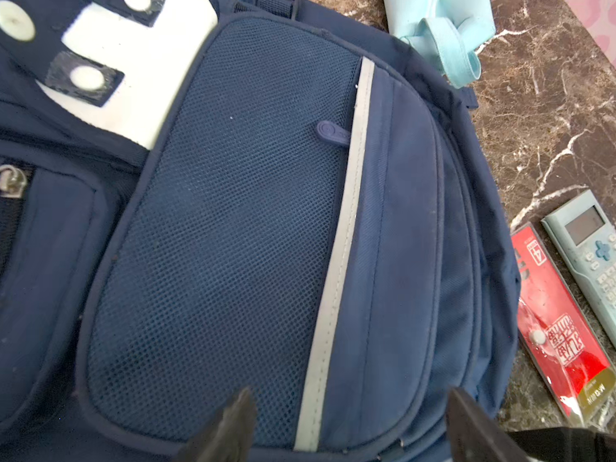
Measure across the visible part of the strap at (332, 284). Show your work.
Physical span ≈ 22.2 cm
Edge pixels: (305, 450), (370, 60)
Span in pixels = sqrt((370 - 305)^2 + (450 - 60)^2) = 395 px
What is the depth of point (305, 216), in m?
0.15
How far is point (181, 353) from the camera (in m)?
0.12
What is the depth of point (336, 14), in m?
0.24
